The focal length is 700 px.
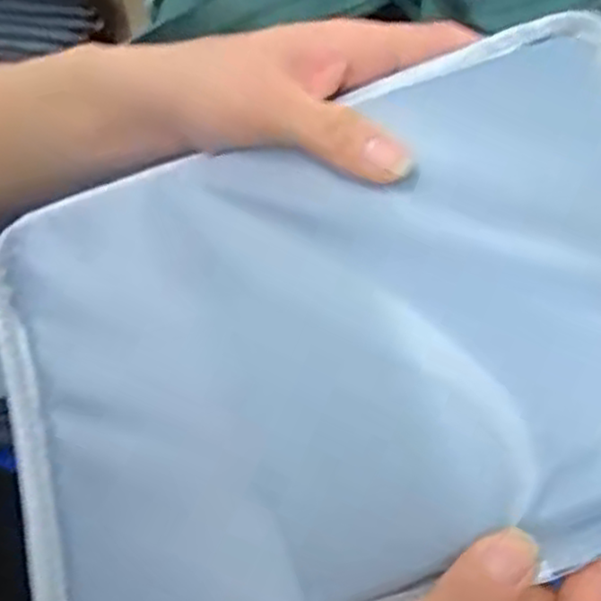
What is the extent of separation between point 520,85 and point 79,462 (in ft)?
0.790

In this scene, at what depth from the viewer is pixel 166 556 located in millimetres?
245

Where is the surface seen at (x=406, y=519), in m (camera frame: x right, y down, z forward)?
(0.036, 0.076, 0.229)

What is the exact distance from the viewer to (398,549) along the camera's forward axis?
0.224m

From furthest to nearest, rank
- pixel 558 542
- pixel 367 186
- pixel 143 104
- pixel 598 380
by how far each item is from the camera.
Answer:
pixel 143 104
pixel 367 186
pixel 598 380
pixel 558 542

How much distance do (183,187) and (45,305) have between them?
7.6cm

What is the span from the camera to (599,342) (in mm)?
261

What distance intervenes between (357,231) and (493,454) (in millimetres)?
110

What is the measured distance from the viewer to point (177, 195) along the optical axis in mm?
318

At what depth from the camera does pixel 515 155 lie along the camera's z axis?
0.304 meters

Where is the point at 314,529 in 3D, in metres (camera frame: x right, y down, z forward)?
(0.005, 0.080, 0.234)

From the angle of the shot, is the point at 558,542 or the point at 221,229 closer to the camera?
the point at 558,542

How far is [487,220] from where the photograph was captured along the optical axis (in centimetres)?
29.5

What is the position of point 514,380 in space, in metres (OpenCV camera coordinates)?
(0.081, 0.031, 0.256)

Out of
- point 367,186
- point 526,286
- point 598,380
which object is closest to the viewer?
point 598,380

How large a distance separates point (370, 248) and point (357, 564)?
130 millimetres

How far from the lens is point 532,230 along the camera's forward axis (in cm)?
28.8

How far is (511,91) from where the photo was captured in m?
0.316

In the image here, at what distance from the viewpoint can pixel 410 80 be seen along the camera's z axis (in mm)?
324

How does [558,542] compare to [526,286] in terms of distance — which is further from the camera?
[526,286]

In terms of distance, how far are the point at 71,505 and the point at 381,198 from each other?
0.173 meters

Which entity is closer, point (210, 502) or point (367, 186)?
point (210, 502)

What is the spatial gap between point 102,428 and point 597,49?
0.261m
